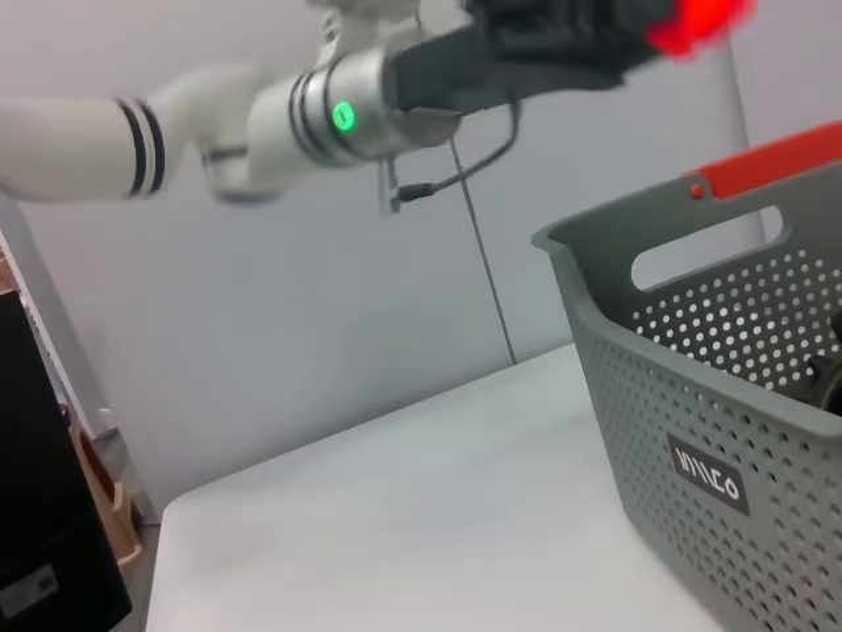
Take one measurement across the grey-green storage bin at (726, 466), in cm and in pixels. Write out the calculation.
Physical span ≈ 25.2 cm
Edge pixels: (688, 175), (688, 585)
Span in the image = 585 − 175 = 410 px
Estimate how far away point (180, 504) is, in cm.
77.5
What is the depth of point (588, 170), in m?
0.84
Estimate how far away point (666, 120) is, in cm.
84.6
